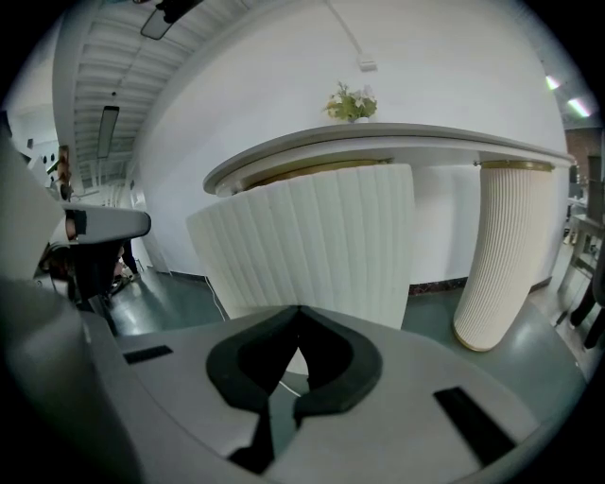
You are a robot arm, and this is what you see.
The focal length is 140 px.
Work out which of point (309, 108) and point (188, 238) is closer to the camera. Answer: Point (309, 108), I think.
At what distance from the camera does point (429, 267) appear? Answer: Maybe 0.653 meters.
Give the depth of point (171, 194) relative to the camera. Answer: I'd say 1.259 meters.
Let me know the depth of point (221, 127). Answer: Maybe 0.814 meters.
Seen from the camera, which is farther off, point (189, 190) or point (220, 318)? Answer: Point (189, 190).
